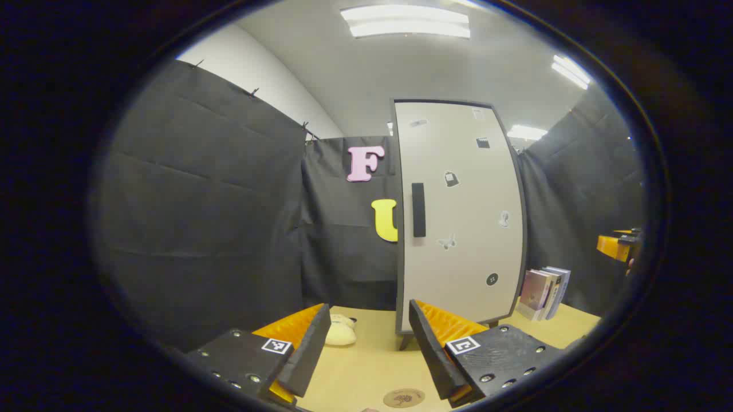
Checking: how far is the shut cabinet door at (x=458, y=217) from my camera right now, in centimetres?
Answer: Around 46.1 cm.
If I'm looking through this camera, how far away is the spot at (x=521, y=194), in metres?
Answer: Around 0.405 m.
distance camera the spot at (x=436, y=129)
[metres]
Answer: Around 0.508 m.
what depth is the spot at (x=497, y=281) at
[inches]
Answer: Around 15.6 in.
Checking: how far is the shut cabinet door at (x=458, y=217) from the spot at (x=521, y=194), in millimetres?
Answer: Around 239 mm.
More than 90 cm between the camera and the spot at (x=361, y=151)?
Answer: Yep.
